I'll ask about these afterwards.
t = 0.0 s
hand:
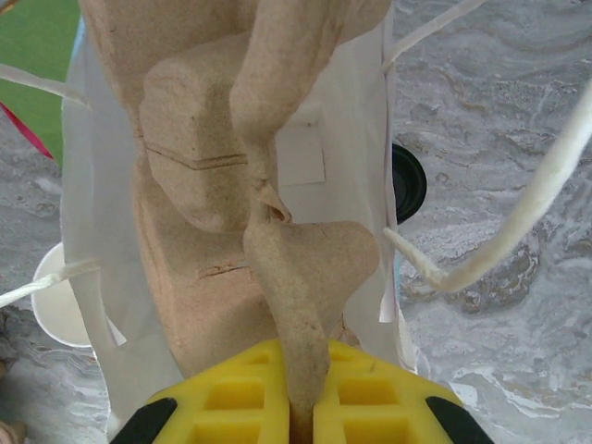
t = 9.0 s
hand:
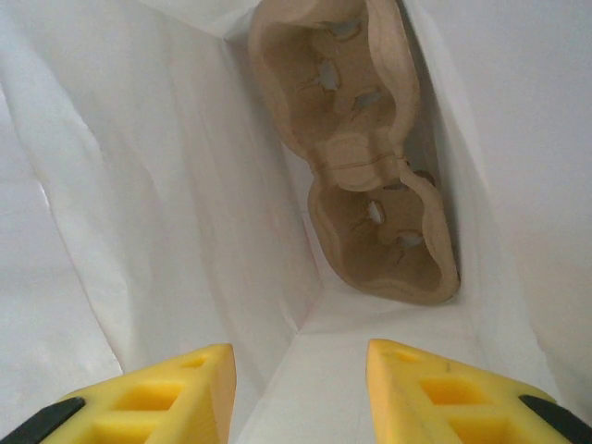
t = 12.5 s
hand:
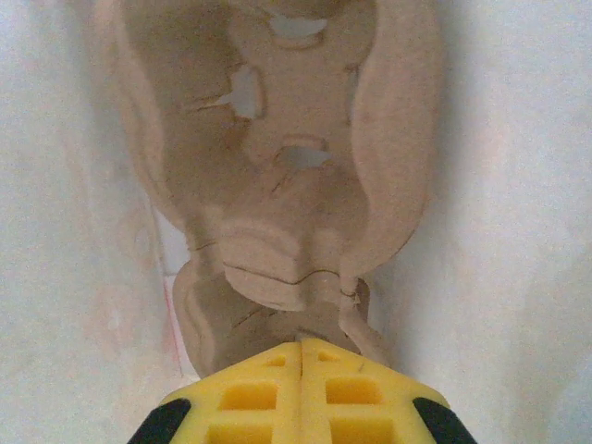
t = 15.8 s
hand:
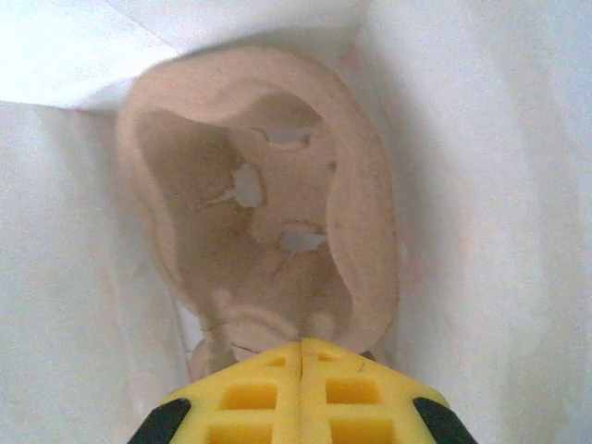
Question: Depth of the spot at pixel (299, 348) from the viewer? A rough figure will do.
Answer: 9 cm

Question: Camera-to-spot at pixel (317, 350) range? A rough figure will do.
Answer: 8 cm

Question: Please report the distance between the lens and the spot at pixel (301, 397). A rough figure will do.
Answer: 6 cm

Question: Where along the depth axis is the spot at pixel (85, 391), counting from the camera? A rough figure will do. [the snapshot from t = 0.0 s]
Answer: 38 cm

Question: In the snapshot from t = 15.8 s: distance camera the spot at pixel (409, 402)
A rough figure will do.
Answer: 6 cm

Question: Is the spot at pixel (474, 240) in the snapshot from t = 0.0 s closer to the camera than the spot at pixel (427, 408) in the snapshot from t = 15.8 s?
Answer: nope

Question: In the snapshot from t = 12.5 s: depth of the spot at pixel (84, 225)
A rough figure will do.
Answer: 20 cm

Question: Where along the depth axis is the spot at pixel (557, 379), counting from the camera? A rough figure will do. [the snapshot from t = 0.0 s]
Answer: 39 cm

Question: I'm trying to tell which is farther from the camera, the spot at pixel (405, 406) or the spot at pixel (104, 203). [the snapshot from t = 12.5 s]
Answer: the spot at pixel (104, 203)

